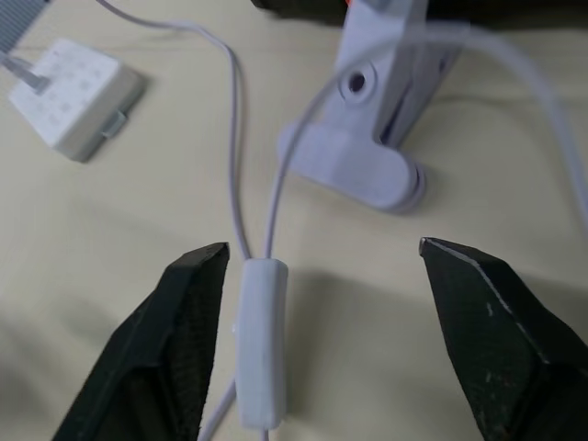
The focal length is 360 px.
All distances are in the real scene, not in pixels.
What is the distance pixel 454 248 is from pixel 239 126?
185 millimetres

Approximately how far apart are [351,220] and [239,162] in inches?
3.54

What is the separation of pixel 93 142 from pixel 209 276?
275 millimetres

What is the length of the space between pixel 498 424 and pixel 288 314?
0.107m

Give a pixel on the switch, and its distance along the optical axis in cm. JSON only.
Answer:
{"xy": [259, 343], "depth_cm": 14.0}

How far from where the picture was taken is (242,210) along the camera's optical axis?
20.8 cm

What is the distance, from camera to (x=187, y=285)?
0.072 meters

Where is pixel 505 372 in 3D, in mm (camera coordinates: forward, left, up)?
(64, -39, -27)

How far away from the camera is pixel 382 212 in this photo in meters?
0.167

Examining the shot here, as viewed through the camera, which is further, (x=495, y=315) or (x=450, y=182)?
(x=450, y=182)

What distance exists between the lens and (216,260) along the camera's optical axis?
90mm

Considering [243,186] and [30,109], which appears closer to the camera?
[243,186]

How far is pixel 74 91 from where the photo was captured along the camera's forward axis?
31.2cm

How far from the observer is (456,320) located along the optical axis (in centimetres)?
8.3

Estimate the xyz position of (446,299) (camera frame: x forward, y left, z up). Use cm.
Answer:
(8.8, -3.8, -1.9)

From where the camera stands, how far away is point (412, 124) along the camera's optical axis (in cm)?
17.6

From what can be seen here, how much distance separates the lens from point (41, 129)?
31.0 cm

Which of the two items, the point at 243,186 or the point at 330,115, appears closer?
the point at 330,115
